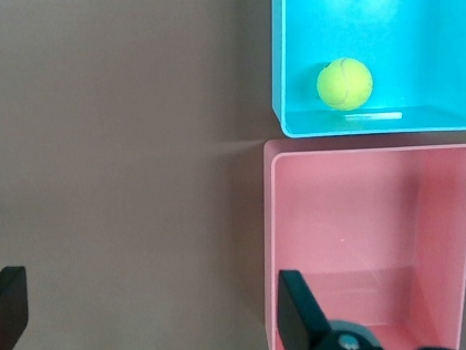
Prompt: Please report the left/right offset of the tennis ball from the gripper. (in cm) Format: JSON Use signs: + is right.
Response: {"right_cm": 20.9}

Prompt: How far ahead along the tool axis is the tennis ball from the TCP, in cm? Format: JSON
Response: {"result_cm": 36.2}

